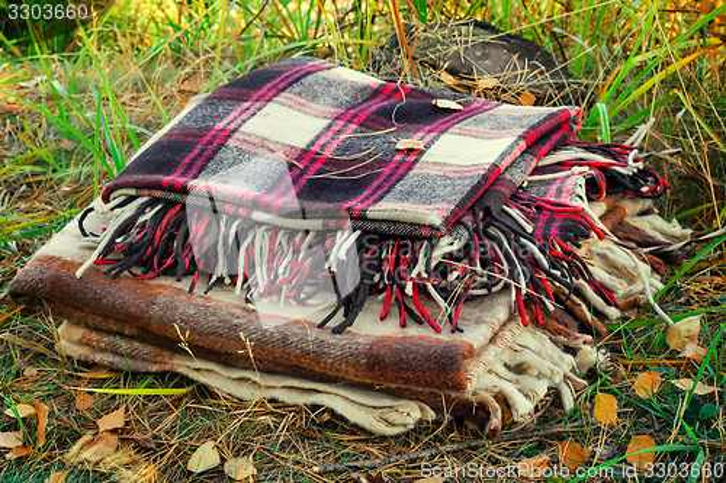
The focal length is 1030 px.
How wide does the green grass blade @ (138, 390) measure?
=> 0.5 centimetres
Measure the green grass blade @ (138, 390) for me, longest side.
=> 10.7 centimetres
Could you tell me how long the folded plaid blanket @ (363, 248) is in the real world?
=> 60.5 centimetres
